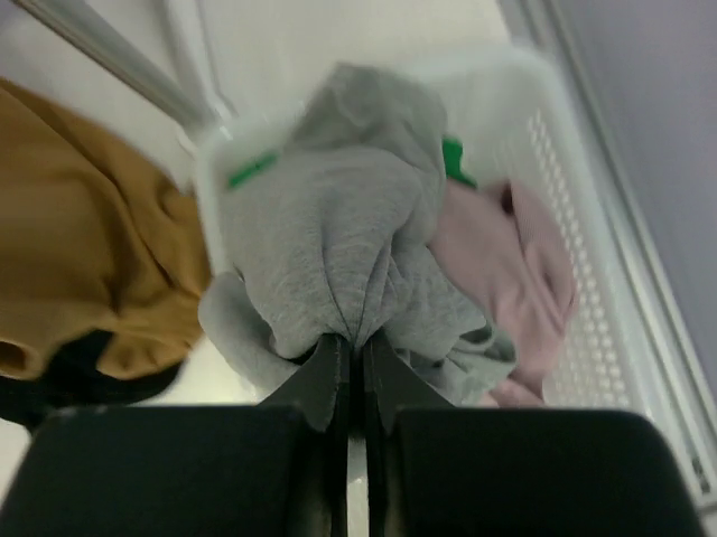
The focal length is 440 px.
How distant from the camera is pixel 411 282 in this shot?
5.68 inches

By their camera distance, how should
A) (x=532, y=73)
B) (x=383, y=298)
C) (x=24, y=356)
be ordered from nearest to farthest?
(x=383, y=298), (x=24, y=356), (x=532, y=73)

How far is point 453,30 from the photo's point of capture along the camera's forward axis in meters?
0.413

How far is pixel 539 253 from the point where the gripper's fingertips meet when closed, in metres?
0.207

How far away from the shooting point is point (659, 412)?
29.0 cm

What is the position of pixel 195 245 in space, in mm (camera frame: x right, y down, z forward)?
(-142, -24, 371)

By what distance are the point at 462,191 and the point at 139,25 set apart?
0.361 metres

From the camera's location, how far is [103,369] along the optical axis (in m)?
0.373

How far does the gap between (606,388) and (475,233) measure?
14.8cm

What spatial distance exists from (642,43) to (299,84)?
300 mm

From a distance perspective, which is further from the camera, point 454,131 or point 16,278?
point 454,131

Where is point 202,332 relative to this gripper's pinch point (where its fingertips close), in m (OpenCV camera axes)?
(-0.143, 0.034, 0.244)

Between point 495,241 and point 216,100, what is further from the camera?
point 216,100

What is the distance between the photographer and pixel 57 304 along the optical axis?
0.838 ft

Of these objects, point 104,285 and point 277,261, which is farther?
point 104,285

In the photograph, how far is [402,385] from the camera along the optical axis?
0.296ft

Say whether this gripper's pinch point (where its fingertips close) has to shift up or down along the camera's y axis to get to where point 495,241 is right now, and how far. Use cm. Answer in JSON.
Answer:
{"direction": "up", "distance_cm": 4.3}

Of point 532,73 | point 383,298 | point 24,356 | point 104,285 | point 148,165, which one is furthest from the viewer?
point 148,165

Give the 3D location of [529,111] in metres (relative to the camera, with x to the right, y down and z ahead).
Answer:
(0.122, -0.119, 0.321)

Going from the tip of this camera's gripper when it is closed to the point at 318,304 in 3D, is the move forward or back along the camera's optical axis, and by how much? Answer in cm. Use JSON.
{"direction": "back", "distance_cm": 2.7}

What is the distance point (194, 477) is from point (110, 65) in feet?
1.011

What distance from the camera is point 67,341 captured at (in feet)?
1.188

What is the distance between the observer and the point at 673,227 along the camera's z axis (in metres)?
0.397

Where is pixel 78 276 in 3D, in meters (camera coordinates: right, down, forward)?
(-0.191, 0.002, 0.292)

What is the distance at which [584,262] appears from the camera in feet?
1.001

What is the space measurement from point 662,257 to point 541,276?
19.4cm

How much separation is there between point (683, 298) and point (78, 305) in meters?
0.497
